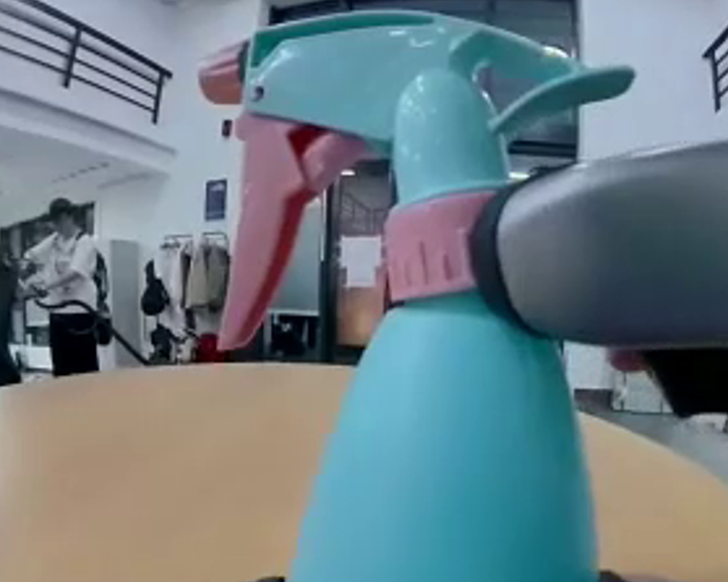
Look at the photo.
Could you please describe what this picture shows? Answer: A teal spray bottle with a pink trigger and collar is held by a grey gripper at a round, light wooden table, with a person and hanging clothes in the background.
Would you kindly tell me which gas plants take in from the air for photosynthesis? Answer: Carbon dioxide
Which of these is closer to the viewer: the point at column 259, row 118 or the point at column 687, row 473? Answer: The point at column 259, row 118
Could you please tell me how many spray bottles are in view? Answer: There is one spray bottle.
